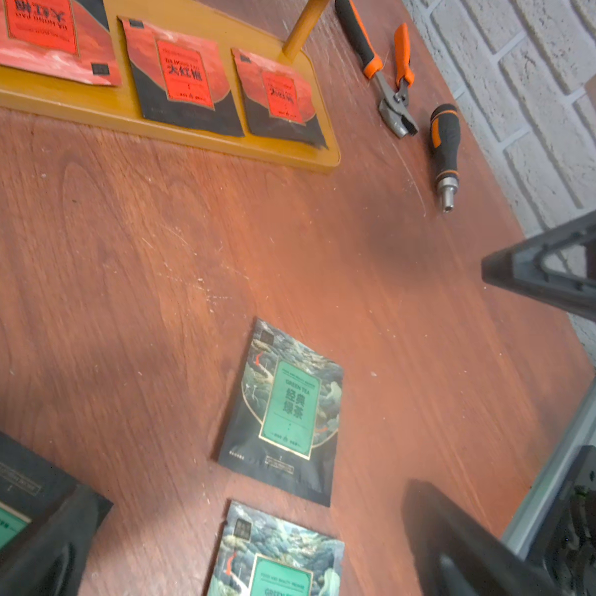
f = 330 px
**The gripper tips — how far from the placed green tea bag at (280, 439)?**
About 4.5 in.

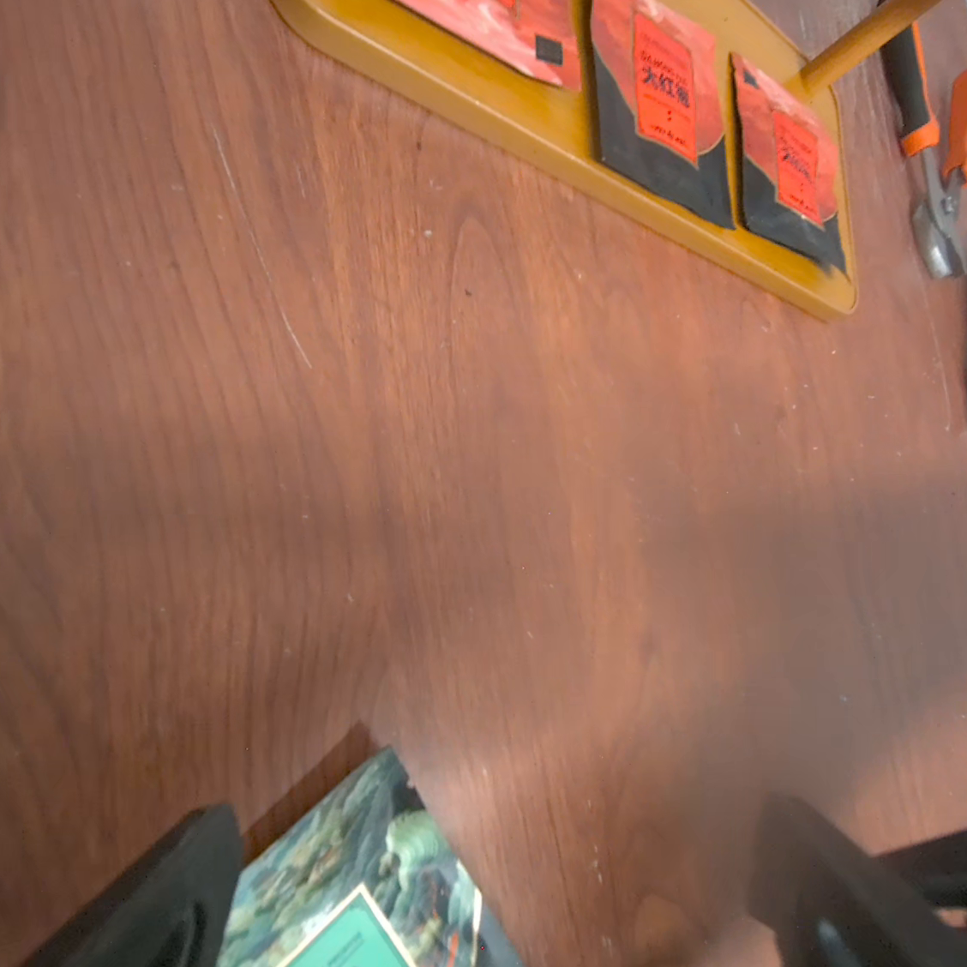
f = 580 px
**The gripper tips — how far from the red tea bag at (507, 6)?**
About 8.6 in.

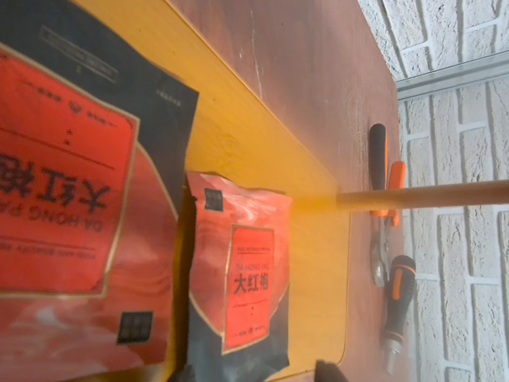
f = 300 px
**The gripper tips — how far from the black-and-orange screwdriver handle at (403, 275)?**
About 14.9 in.

